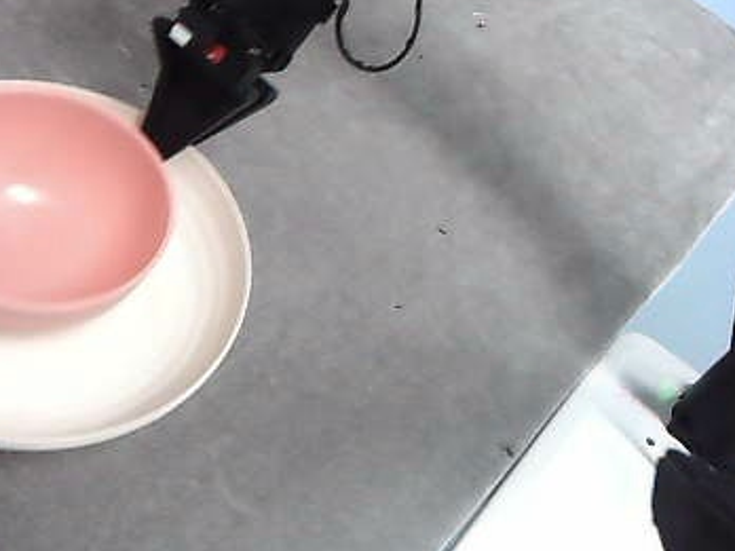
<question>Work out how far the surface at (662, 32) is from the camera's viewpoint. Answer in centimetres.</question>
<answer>About 93.4 centimetres.</answer>
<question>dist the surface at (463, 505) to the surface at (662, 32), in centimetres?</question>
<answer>About 59.4 centimetres.</answer>
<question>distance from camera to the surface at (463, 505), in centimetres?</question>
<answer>About 51.7 centimetres.</answer>
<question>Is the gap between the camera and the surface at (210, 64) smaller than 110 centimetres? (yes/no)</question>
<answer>Yes.</answer>
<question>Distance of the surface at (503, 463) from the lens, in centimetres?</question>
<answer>About 54.4 centimetres.</answer>
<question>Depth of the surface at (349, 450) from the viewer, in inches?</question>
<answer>About 20.1 inches.</answer>
